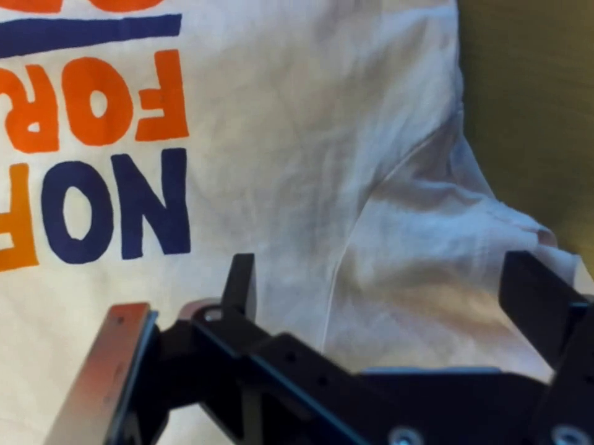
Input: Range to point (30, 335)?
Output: 0.201 m.
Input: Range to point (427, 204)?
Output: 0.190 m.
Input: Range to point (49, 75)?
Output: 0.185 m.
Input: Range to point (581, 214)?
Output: 0.194 m.
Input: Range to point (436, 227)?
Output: 0.189 m.
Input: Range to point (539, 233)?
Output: 0.189 m.
